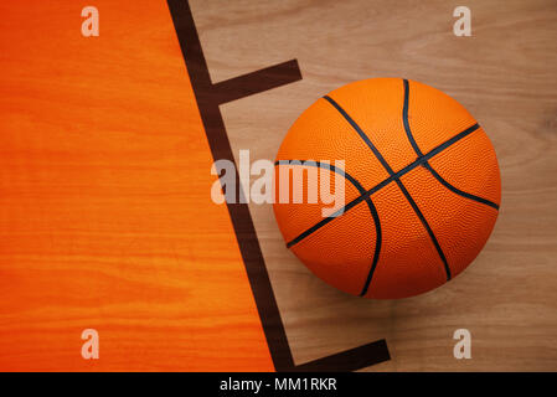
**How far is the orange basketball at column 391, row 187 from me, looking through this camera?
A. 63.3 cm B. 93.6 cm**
A. 63.3 cm

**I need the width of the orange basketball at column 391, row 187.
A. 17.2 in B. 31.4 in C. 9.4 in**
C. 9.4 in

